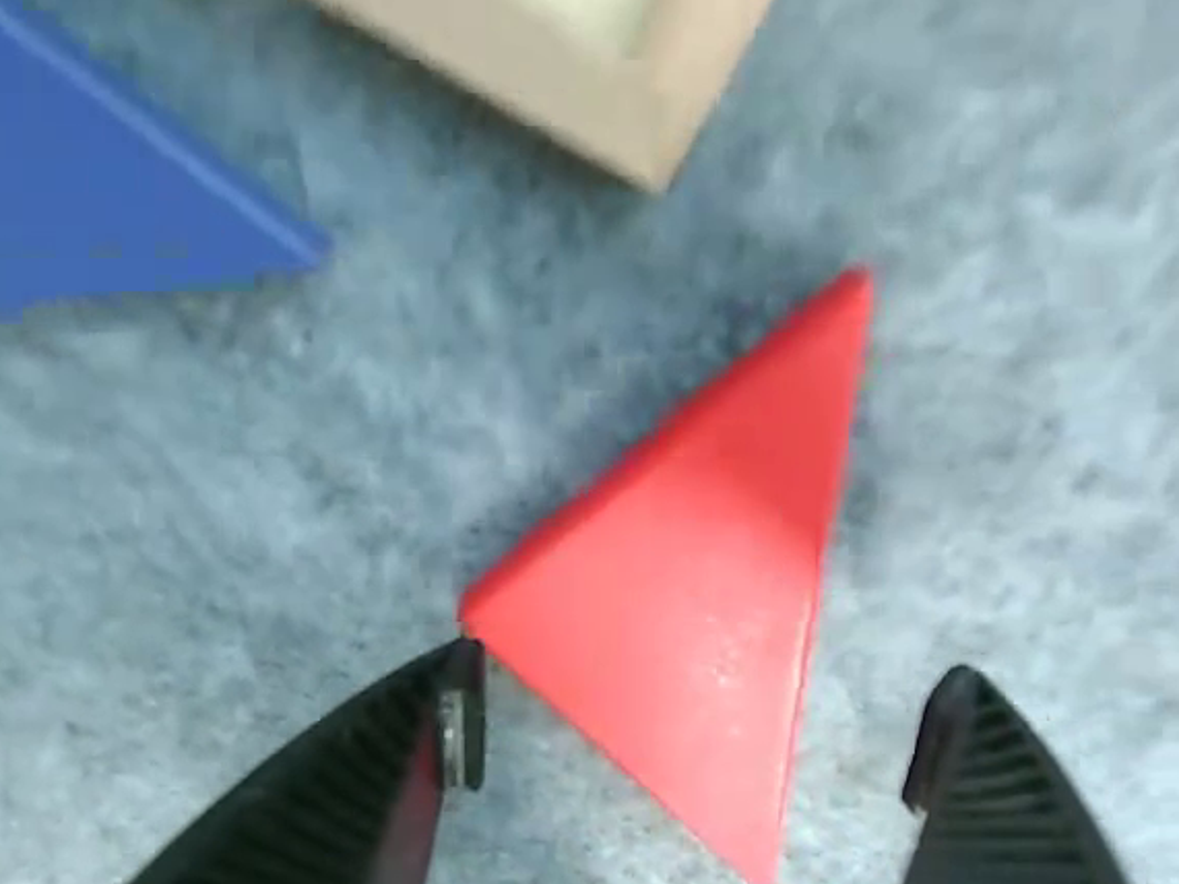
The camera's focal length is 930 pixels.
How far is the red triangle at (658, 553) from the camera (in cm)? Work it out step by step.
Real size ≈ 3.7 cm
Edges: (533, 532), (818, 580)
Size in pixels = √((818 − 533)² + (580 − 532)²) = 289 px
Depth = focal length × real size / size in pixels = 930 × 3.7 / 289 = 11.9 cm
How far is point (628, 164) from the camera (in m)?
0.10
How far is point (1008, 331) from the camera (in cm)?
11.7
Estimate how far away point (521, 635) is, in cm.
12.4
